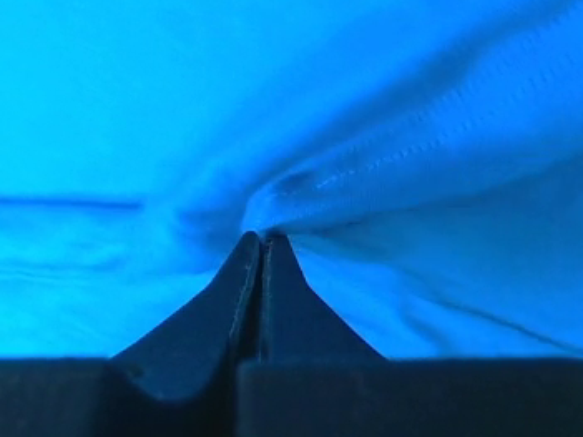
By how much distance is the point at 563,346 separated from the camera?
15.9cm

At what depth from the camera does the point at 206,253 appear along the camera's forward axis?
8.21 inches

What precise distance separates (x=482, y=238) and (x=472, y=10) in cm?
5.5

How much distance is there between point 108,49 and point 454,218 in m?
0.114

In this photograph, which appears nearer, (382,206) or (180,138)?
(382,206)

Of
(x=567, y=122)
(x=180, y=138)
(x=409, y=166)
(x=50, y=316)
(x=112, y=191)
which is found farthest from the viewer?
(x=50, y=316)

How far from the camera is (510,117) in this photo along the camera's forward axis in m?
0.140

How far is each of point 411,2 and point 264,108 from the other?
5.1 cm

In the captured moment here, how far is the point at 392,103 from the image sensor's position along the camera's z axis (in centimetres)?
15.5

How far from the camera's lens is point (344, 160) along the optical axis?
167 millimetres

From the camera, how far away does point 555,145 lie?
0.139 meters

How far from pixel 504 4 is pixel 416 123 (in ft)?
0.112

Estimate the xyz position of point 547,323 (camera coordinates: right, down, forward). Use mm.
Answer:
(61, 25, 159)

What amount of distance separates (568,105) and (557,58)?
10 millimetres

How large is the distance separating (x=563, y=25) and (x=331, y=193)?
7.0cm

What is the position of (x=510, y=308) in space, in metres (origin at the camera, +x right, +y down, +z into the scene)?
(0.054, 0.022, 0.162)

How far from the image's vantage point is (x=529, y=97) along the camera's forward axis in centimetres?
13.7

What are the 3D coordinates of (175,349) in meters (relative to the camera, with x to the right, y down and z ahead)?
(-0.015, 0.017, 0.085)

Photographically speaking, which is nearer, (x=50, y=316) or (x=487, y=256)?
(x=487, y=256)

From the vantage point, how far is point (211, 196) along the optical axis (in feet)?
0.643

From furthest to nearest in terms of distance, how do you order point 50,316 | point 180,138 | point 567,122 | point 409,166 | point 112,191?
point 50,316 > point 112,191 > point 180,138 > point 409,166 > point 567,122

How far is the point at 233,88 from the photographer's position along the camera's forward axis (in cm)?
17.7

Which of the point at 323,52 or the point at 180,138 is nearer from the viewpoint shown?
the point at 323,52
